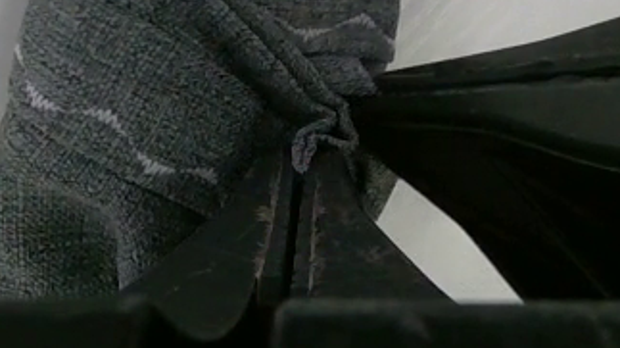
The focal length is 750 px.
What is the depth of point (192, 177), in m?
0.134
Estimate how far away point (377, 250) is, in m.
0.091
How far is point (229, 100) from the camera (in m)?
0.136
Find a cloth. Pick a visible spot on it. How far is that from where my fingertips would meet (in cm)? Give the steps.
Where the fingertips would meet: pixel (304, 160), depth ≈ 14.9 cm
Cloth: pixel (206, 18), depth ≈ 13.0 cm
Forward = object depth − fingertip depth = 13.0 − 14.9 = -1.9 cm
Right of the fingertips ≈ -1.6 cm
Down from the fingertips ≈ -2.7 cm
Straight-line distance = √(forward² + right² + down²) = √((-1.9)² + (-1.6)² + (-2.7)²) = 3.7 cm
